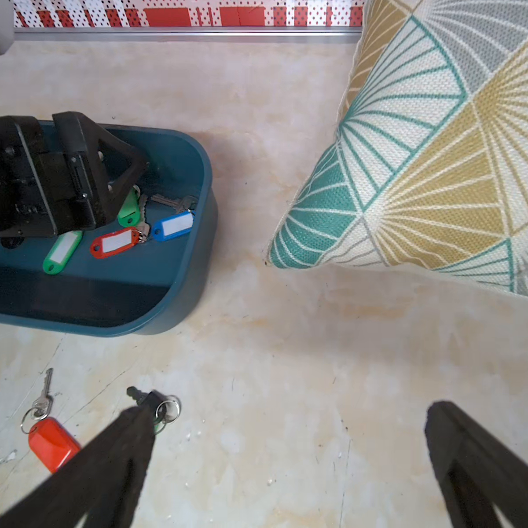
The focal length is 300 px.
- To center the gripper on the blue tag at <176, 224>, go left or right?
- Confirmed: left.
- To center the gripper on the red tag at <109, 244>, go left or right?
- Confirmed: left.
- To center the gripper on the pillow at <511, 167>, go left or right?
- Confirmed: right.
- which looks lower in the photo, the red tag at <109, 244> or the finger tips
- In the photo, the finger tips appear lower than the red tag at <109, 244>.
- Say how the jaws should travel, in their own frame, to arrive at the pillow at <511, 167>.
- In the tool frame, the offset from the fingertips to the pillow at <511, 167> is 11.4 centimeters right, 5.9 centimeters up and 9.4 centimeters forward.
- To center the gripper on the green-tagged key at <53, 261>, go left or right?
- Confirmed: left.
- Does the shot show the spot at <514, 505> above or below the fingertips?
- The spot at <514, 505> appears below the fingertips in the shot.
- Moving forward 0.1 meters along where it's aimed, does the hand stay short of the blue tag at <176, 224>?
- yes
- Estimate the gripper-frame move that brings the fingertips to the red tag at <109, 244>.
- Go 17.4 centimeters left, 2.8 centimeters down and 19.8 centimeters forward.
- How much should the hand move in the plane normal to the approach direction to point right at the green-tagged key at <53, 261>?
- Shift 22.6 centimeters left and 3.9 centimeters down.
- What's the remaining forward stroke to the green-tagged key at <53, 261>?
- Estimated 18.8 centimeters.
